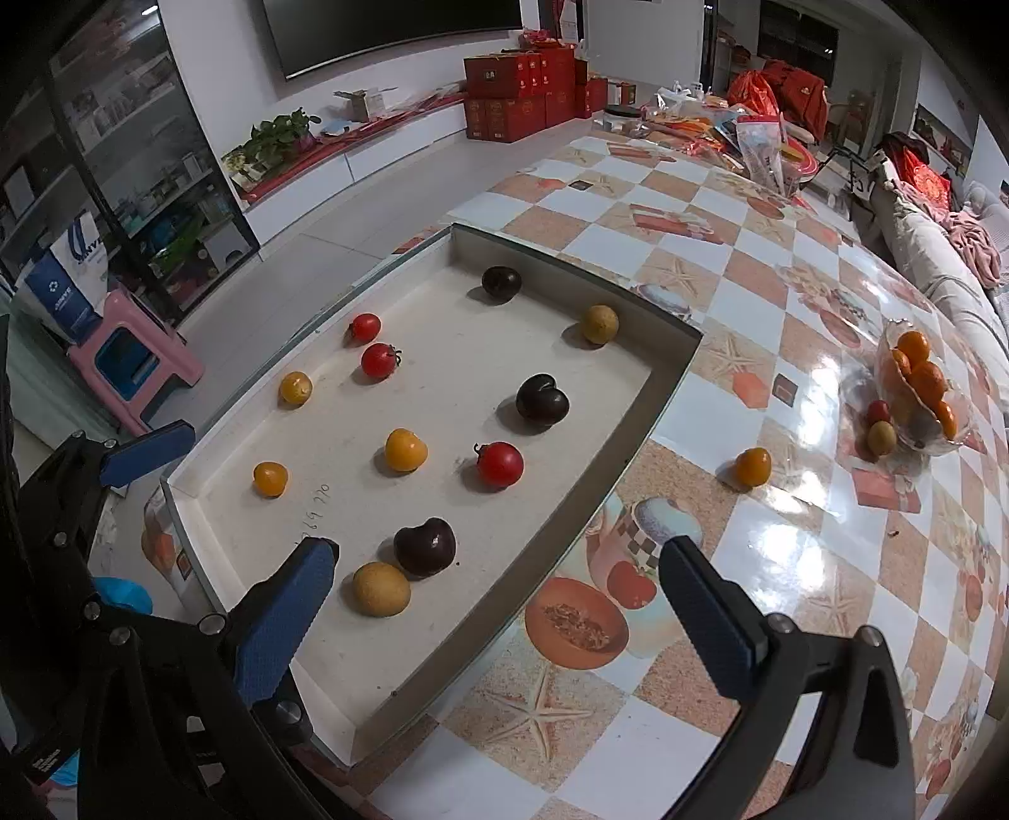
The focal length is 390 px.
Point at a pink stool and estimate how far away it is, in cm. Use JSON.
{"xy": [166, 348], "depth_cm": 91.3}
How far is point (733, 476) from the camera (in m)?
0.193
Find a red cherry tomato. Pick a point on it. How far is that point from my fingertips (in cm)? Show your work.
Where the fingertips would meet: pixel (498, 538), depth ≈ 12.9 cm
Red cherry tomato: pixel (499, 462), depth ≈ 18.6 cm
Ahead = object depth - fingertip depth = 18.6 - 12.9 = 5.7 cm
Right of the fingertips ≈ 0.1 cm
Down from the fingertips ≈ -2.1 cm
Straight-line distance = sqrt(ahead^2 + right^2 + down^2) = sqrt(5.7^2 + 0.1^2 + (-2.1)^2) = 6.1 cm
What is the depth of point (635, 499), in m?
0.194
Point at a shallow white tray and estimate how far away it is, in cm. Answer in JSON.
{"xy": [366, 676], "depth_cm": 15.2}
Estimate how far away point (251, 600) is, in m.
0.071
